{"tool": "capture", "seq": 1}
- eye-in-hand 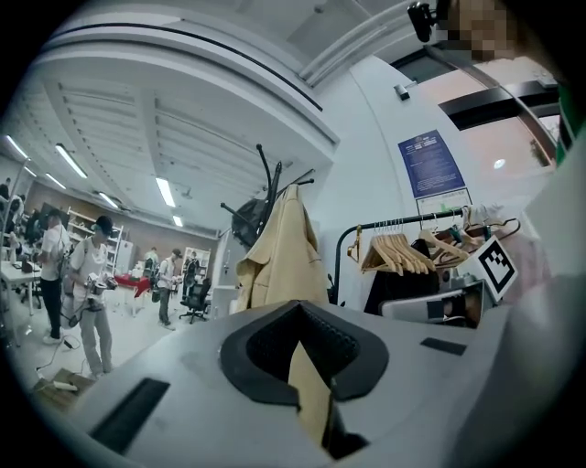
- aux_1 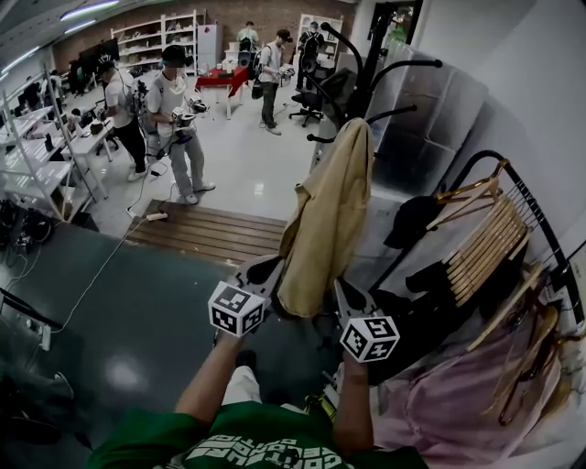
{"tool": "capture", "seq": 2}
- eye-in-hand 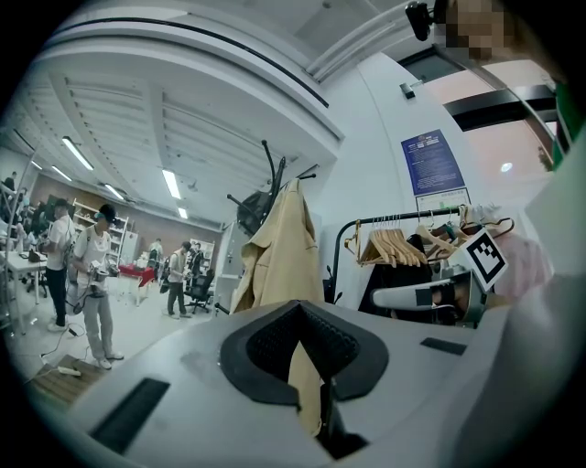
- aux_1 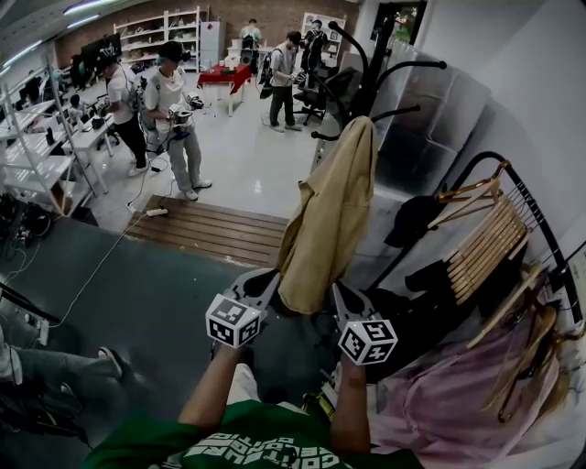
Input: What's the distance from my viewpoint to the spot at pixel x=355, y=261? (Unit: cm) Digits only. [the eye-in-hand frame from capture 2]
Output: 89.5
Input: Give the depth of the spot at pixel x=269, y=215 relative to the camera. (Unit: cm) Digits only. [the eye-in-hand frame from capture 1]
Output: 51.9
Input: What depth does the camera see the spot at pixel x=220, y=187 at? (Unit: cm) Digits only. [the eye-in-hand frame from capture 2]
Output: 259.8
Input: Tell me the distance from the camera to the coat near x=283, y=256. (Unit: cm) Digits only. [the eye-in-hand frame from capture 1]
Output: 26.8
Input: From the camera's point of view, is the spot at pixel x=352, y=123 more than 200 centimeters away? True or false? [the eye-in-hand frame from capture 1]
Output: False.
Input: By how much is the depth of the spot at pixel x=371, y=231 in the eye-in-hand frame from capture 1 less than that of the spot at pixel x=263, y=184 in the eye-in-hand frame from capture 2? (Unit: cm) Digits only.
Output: 157.2
